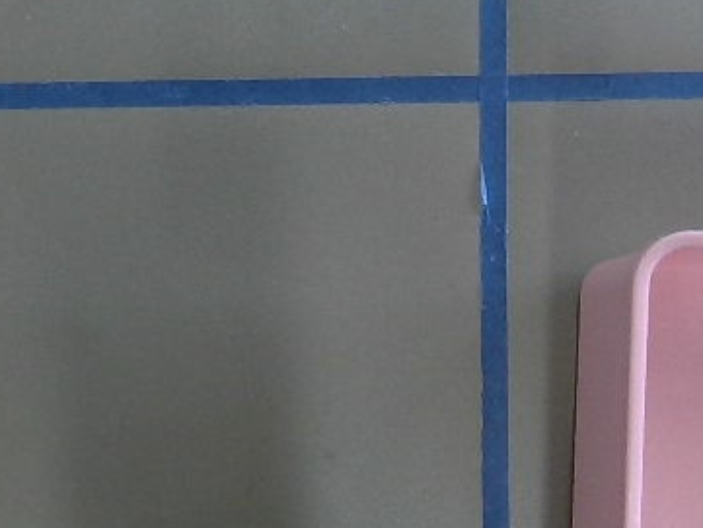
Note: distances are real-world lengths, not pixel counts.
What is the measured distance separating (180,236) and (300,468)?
10.0 cm

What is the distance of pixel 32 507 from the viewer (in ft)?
1.145

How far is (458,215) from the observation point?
1.123ft

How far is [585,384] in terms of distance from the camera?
1.052 ft

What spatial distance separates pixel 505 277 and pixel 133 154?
0.491ft

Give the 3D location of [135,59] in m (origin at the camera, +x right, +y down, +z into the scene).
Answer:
(-0.083, -0.078, 0.344)

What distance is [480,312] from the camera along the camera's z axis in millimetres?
343

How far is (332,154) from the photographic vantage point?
1.126 ft

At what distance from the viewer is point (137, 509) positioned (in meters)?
0.348

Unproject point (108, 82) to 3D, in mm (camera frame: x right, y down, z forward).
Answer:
(-93, -70, 345)

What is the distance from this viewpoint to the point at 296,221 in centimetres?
34.4

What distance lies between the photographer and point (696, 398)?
338mm

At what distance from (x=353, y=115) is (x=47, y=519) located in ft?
0.639

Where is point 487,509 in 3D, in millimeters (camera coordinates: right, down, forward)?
(52, 94, 345)

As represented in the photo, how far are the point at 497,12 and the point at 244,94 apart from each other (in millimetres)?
101

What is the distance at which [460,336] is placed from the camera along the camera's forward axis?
1.126 feet

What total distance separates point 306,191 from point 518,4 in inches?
4.22

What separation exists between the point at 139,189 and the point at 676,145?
205 millimetres
